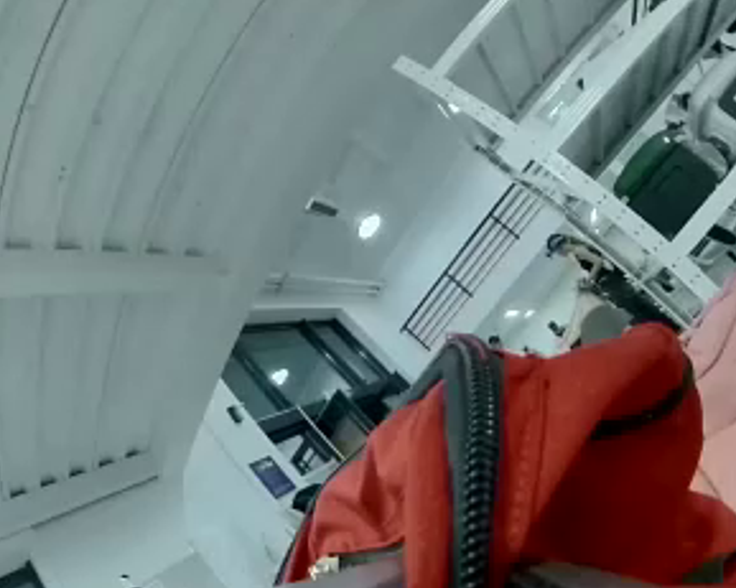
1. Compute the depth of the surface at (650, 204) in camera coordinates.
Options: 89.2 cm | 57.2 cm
89.2 cm
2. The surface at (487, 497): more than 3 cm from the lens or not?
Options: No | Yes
Yes
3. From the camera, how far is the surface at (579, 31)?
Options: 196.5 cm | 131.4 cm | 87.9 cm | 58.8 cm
131.4 cm
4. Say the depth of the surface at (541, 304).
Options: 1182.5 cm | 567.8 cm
567.8 cm
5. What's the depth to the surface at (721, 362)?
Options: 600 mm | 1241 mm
600 mm
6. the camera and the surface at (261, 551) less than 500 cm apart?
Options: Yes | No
Yes
